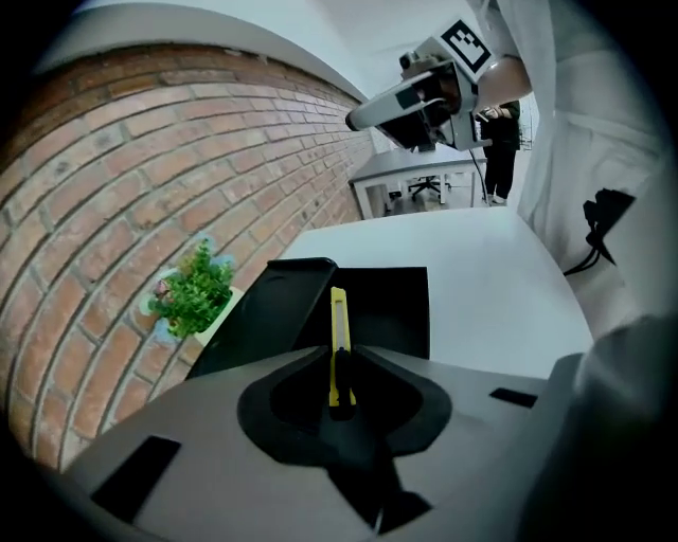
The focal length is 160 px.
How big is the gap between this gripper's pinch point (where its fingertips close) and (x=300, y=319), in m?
0.077

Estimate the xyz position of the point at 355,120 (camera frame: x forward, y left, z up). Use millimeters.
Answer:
(131, -15, 155)

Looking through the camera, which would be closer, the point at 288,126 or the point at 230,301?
the point at 230,301

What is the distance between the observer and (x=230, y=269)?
28.6 centimetres

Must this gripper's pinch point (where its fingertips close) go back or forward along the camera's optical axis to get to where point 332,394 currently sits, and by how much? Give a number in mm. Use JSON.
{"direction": "back", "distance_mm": 22}

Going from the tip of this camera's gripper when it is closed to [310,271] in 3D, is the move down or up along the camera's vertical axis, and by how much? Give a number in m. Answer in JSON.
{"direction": "up", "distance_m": 0.049}

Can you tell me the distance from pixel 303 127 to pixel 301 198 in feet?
1.177

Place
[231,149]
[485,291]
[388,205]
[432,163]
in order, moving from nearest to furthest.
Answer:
[485,291] → [231,149] → [432,163] → [388,205]

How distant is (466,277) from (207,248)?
452 mm

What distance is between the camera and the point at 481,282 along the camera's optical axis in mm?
200

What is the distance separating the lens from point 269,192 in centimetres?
42.2

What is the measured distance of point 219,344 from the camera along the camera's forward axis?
6.82 inches

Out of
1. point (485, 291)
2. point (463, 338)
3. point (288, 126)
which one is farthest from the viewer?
point (288, 126)

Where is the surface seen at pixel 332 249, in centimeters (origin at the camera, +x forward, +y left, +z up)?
(40.2, 2.1, 4.9)

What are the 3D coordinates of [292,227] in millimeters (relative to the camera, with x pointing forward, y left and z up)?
(510, 158, 138)

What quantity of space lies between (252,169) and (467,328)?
56.7cm

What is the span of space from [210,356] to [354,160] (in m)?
1.346

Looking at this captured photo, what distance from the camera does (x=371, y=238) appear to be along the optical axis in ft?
1.250

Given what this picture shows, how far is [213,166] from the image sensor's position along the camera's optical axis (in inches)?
10.58

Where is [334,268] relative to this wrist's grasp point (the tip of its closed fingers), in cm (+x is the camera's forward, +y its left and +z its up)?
(9.7, 1.6, 5.4)

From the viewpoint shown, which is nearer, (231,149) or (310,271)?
(310,271)

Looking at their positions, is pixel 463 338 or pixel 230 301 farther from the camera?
pixel 230 301

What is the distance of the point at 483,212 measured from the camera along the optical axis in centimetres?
30.5

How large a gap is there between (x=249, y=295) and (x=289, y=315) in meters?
0.102

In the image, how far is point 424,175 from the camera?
0.763 meters

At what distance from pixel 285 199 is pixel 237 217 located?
0.613ft

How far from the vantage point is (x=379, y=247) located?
13.72 inches
